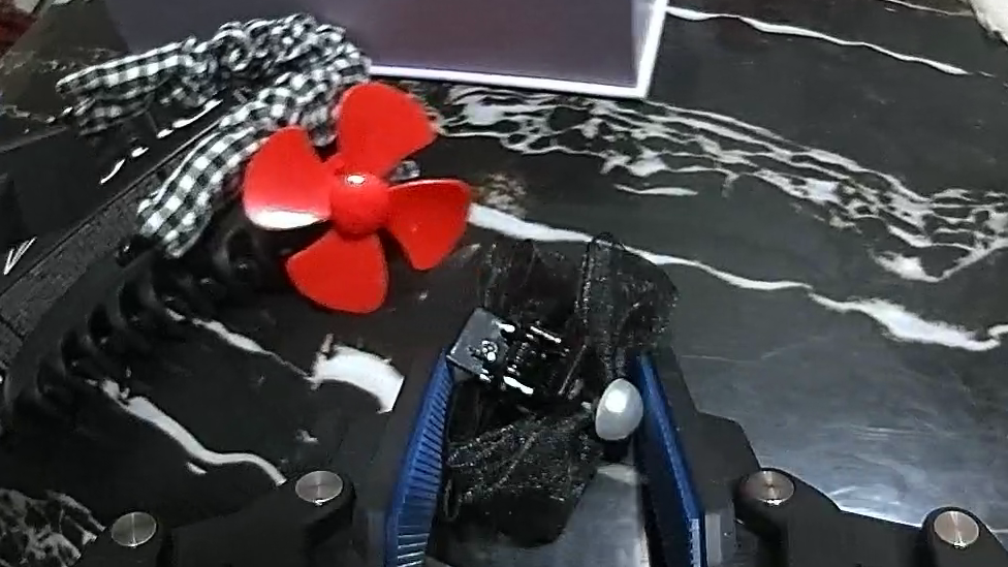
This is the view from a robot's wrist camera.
Question: To push the black-and-white checked scrunchie located at x=279, y=70 off the farther of the photo's left and right edges, which side of it do I poke, right or left?
Answer: left

Question: Which way should the camera turn, left or right, for the black-and-white checked scrunchie located at x=279, y=70 to still be visible after whatever is at the centre of the current view has left the frame?
Answer: left

